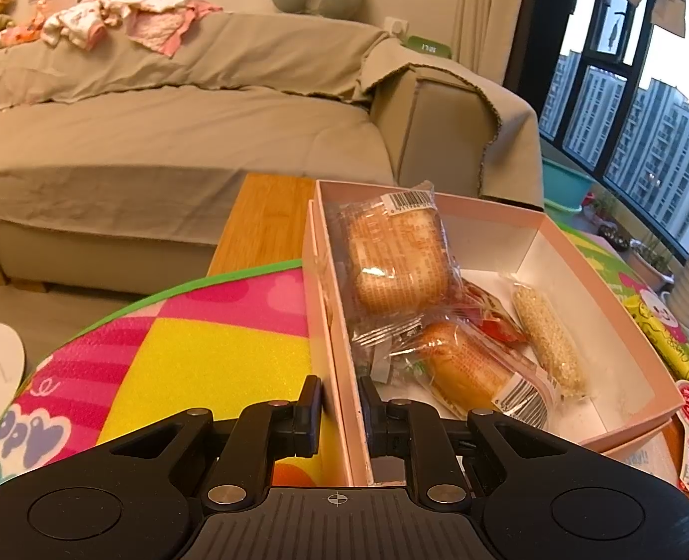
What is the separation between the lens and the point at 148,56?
3.184ft

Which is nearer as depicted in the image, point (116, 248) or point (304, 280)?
point (304, 280)

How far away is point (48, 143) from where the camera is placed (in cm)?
65.1

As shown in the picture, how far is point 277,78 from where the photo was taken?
1.076 metres

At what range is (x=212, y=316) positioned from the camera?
8.87 inches

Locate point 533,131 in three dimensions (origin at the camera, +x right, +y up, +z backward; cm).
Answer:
(36.6, 29.0, -61.7)

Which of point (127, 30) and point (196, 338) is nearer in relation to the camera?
point (196, 338)

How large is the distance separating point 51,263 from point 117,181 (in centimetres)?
36.0

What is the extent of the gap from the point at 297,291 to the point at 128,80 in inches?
49.22

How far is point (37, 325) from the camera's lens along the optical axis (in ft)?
2.425

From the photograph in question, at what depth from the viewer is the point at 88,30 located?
814 millimetres

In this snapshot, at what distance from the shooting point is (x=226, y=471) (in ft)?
0.205

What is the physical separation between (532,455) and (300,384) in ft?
0.466

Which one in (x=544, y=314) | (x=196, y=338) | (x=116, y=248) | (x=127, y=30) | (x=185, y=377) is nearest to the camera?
(x=185, y=377)

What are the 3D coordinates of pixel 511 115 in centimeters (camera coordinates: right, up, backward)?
(30.7, 30.4, -59.2)

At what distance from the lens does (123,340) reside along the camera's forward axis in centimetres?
20.2

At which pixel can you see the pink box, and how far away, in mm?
(584, 286), 238 mm

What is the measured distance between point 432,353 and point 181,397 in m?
0.134
